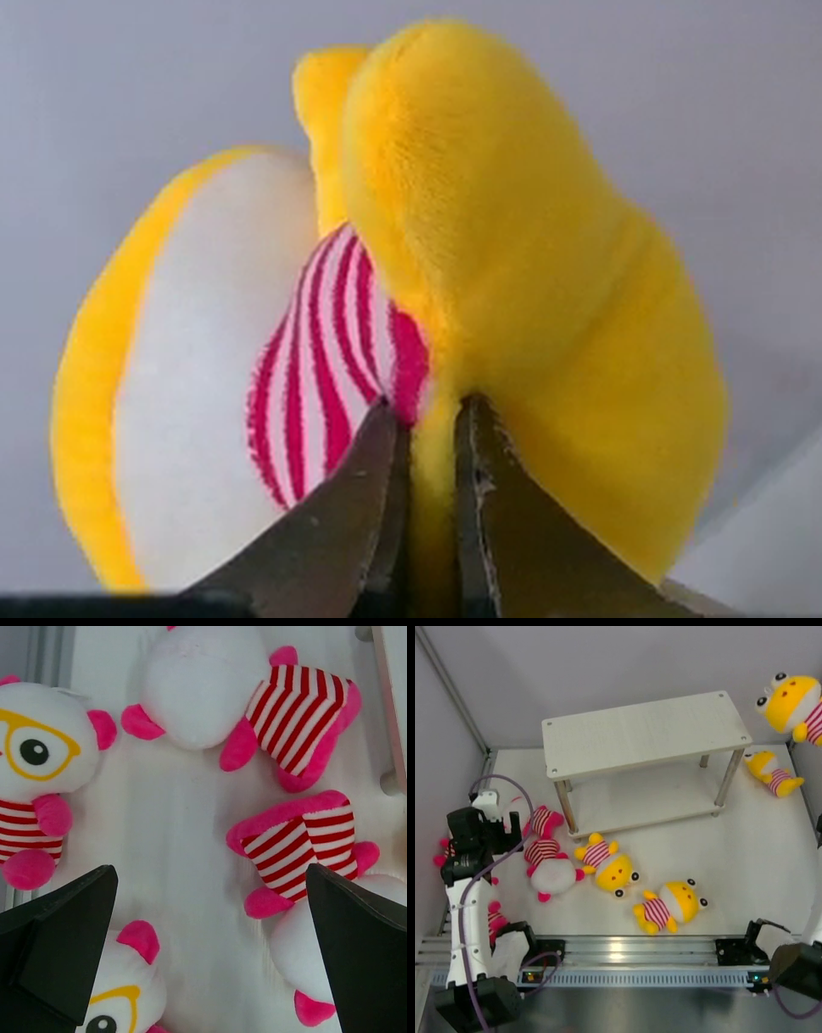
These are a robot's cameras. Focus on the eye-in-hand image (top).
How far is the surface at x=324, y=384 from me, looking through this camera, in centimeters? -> Around 15.7cm.
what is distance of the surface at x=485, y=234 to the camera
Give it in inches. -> It's 5.2in away.
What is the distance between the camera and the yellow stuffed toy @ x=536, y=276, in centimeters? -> Maybe 13.7cm.
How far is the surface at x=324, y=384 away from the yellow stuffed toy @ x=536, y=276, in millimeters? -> Estimated: 42mm.
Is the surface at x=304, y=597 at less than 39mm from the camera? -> Nope.
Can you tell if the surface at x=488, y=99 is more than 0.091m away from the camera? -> Yep.
